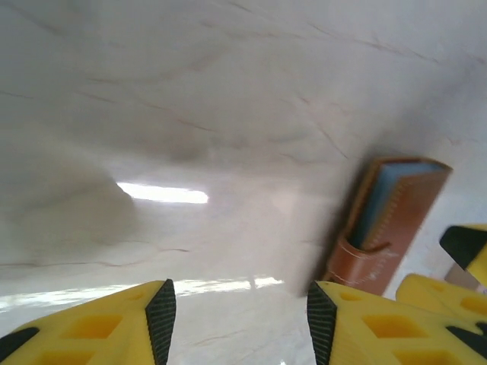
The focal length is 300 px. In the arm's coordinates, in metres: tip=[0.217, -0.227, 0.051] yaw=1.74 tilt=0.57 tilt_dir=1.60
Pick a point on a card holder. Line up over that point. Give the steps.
Card holder: pixel (364, 266)
Spot straight below the gripper: (193, 235)
Offset right in the image ~ 0.078 m
Offset up in the image ~ -0.037 m
Image right, in the arm's axes = (cos(yaw), sin(yaw)) = (cos(1.74), sin(1.74)) = (-0.168, 0.986)
Image up, in the arm's axes = (-sin(yaw), cos(yaw)) = (-0.986, -0.168)
Move = offset right * image right + offset up * image up = 0.078 * (-0.168, 0.986) + (-0.037) * (-0.986, -0.168) = (0.023, 0.083) m
New position = tip + move = (0.217, -0.227) + (0.023, 0.083) = (0.240, -0.144) m
Distance to move = sqrt(0.023**2 + 0.083**2) = 0.086 m
Lined up to begin with (within 0.02 m)? 0.086 >= 0.02, so no
